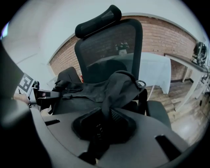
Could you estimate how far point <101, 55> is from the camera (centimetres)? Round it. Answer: 29cm
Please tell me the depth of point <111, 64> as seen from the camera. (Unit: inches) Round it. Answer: 11in
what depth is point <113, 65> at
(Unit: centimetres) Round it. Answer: 29cm
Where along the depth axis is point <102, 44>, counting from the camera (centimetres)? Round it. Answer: 26cm
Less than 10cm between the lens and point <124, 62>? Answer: No
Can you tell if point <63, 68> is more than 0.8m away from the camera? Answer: Yes
